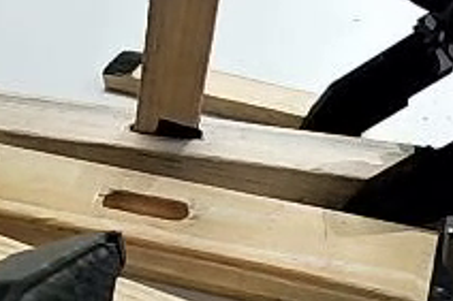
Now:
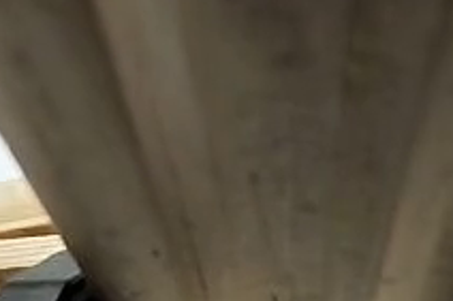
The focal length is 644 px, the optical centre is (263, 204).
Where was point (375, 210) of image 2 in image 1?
moved
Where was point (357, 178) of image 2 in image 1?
moved
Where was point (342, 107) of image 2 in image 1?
moved
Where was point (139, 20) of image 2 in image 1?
out of view
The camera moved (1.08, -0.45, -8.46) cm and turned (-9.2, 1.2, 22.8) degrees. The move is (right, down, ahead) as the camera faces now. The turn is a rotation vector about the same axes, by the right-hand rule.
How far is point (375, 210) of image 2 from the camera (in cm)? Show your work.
Match in image 1: it moved, so can't triangulate
Depth by eye ≈ 5.7 cm
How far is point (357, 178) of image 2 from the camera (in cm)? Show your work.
Match in image 1: it moved, so can't triangulate
Depth by eye ≈ 5.5 cm
